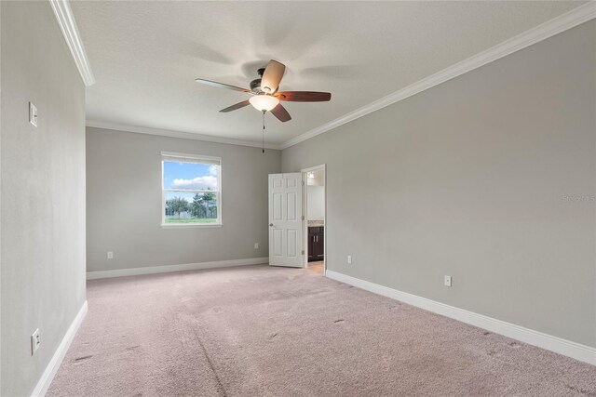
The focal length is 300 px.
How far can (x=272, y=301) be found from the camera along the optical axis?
387 cm

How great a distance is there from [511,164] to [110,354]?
391cm

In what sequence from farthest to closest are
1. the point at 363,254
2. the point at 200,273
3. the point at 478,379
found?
the point at 200,273 > the point at 363,254 > the point at 478,379

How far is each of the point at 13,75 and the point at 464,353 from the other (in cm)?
355

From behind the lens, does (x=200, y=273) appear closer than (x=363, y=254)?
No

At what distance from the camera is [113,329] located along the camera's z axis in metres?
2.98

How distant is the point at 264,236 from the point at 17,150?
17.8 ft

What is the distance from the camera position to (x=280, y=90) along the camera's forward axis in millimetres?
3869

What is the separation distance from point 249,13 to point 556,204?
2.96 metres

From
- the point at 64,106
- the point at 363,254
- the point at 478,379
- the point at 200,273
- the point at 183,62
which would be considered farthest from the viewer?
the point at 200,273

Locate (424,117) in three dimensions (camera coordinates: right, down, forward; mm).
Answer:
(1541, -989, 3637)

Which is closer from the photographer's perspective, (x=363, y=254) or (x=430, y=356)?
(x=430, y=356)

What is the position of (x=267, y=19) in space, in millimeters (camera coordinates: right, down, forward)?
(-245, -1453, 2408)

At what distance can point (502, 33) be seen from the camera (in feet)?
8.62

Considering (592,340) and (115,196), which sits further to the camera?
(115,196)

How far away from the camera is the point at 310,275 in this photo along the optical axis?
17.8 feet

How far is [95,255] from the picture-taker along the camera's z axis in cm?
517

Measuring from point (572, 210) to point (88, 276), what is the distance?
21.4 ft

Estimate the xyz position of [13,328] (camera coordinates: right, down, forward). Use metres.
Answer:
(-1.44, 0.66, 1.51)

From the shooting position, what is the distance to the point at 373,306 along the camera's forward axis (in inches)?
145

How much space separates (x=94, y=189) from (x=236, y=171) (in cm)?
261

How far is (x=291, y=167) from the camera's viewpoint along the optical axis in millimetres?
6641

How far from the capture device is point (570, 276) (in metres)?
2.41
